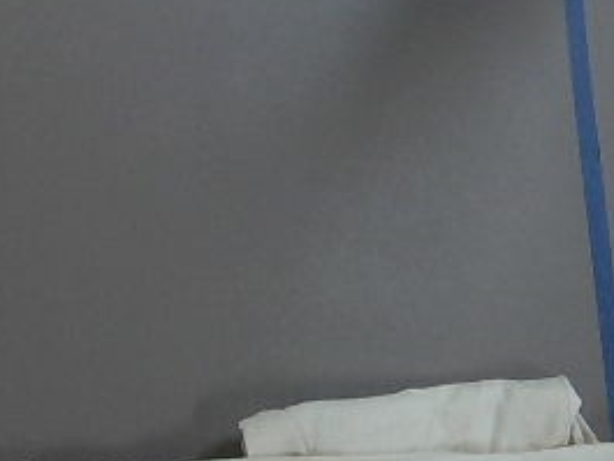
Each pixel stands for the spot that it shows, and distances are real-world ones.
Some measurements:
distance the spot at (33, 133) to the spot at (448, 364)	17.9 cm
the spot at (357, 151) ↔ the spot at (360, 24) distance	6.0 cm
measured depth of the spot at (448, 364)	41.6 cm
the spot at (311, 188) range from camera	42.4 cm
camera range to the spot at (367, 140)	44.1 cm
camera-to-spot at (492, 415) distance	41.4 cm
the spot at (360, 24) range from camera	46.1 cm
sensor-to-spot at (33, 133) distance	39.0 cm
